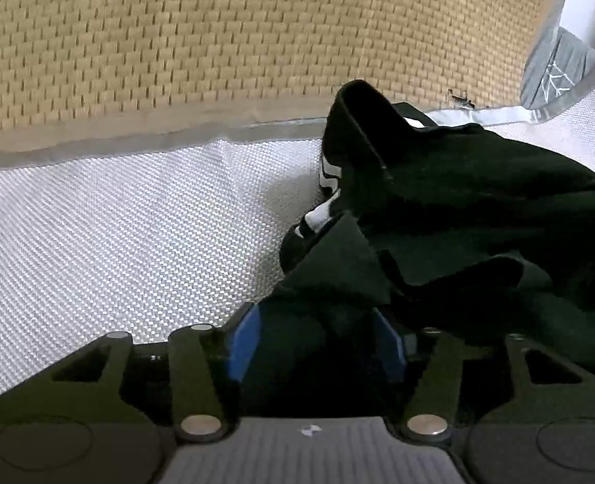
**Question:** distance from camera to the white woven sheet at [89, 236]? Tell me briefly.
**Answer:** 28 cm from the camera.

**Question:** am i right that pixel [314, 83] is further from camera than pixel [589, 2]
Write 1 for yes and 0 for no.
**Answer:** 0

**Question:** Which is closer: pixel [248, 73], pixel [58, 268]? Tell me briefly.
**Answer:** Pretty sure it's pixel [58, 268].

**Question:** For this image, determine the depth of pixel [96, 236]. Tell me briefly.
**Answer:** Close to 28 cm.

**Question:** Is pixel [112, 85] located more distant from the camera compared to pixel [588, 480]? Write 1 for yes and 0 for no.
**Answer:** 1

